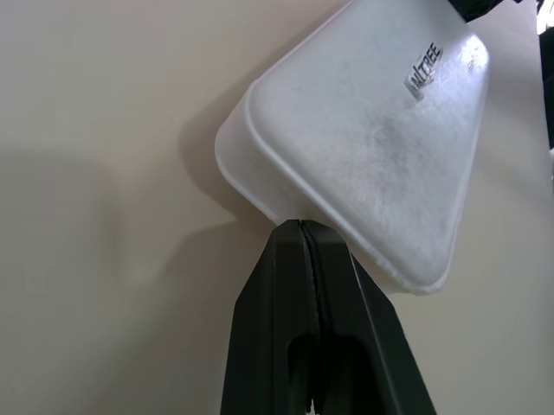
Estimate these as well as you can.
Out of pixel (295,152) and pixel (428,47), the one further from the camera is pixel (428,47).
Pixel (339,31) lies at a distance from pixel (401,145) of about 4.8 cm.
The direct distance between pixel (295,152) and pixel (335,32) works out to 6.1 cm.
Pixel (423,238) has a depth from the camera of 10.3 cm.
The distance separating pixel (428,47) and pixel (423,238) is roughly 10.2 cm.
